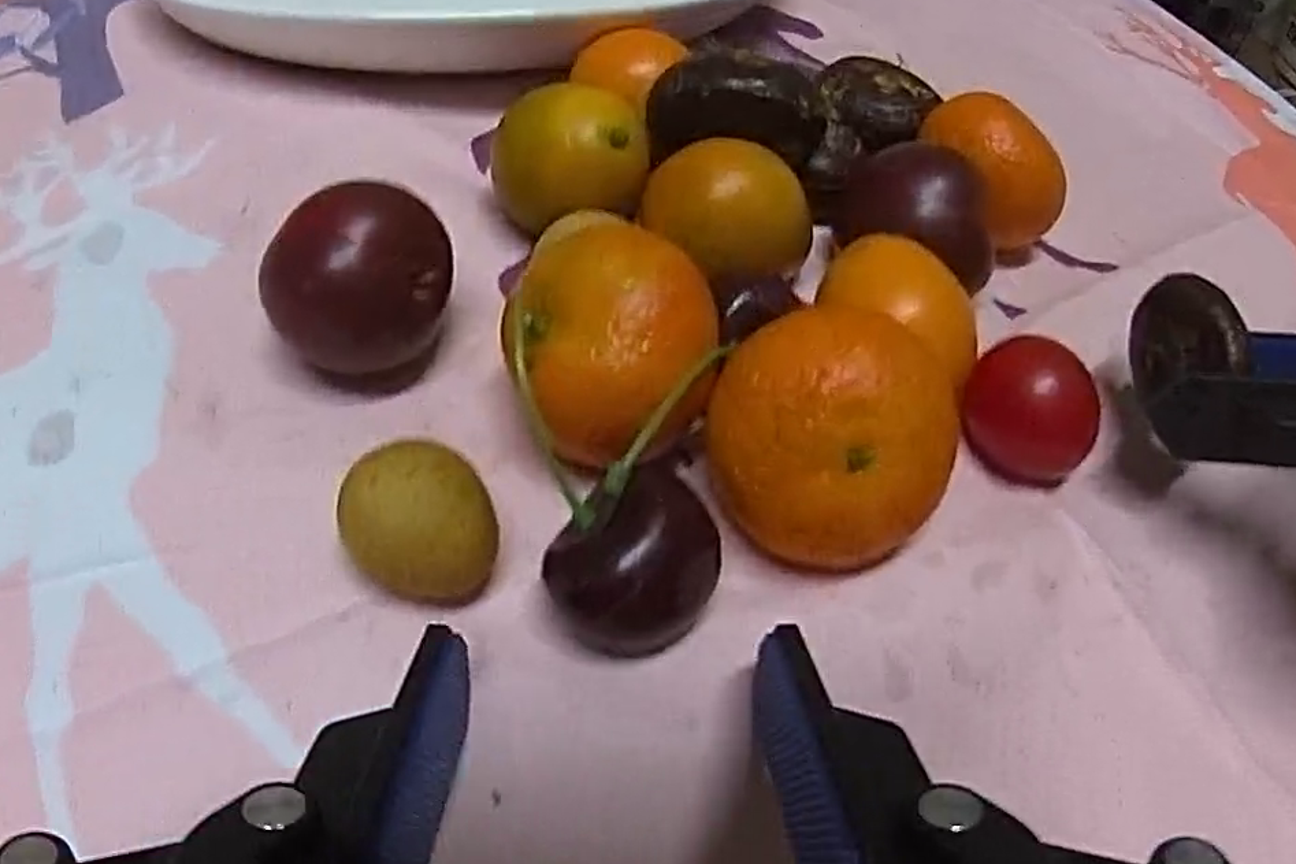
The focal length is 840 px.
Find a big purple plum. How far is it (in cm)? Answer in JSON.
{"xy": [355, 277], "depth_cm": 14.9}
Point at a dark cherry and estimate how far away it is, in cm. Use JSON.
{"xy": [632, 563], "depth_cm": 12.6}
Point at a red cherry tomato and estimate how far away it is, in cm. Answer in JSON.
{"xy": [1028, 407], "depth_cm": 15.6}
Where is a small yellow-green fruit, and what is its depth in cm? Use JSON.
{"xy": [418, 522], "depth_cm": 12.9}
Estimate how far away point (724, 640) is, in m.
0.139
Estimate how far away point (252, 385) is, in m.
0.166
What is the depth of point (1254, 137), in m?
0.303
